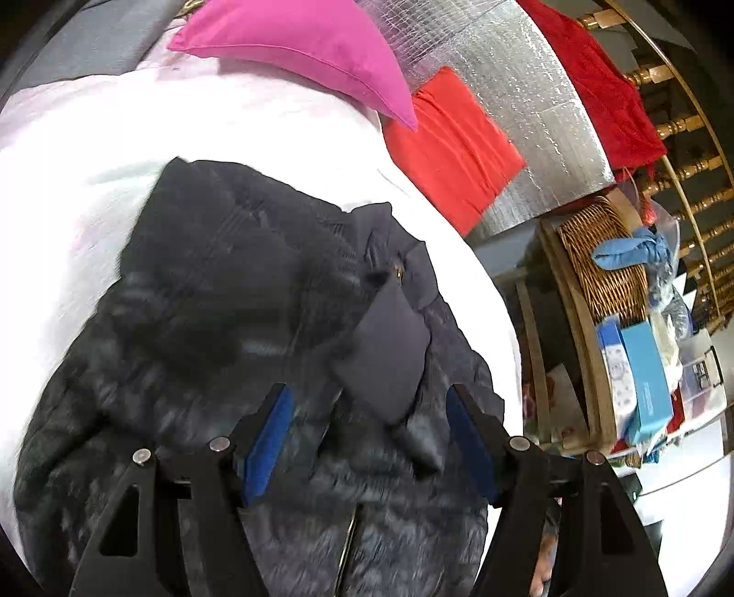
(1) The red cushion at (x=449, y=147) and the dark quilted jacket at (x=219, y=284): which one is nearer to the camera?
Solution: That's the dark quilted jacket.
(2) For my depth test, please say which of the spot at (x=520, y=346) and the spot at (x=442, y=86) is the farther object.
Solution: That would be the spot at (x=520, y=346).
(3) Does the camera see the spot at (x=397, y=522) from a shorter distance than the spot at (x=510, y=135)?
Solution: Yes
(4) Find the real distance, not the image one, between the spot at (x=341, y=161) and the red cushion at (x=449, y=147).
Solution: approx 398 mm
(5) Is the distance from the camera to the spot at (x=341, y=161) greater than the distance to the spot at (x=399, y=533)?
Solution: Yes
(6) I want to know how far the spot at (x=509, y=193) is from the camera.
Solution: It's roughly 830 mm from the lens.
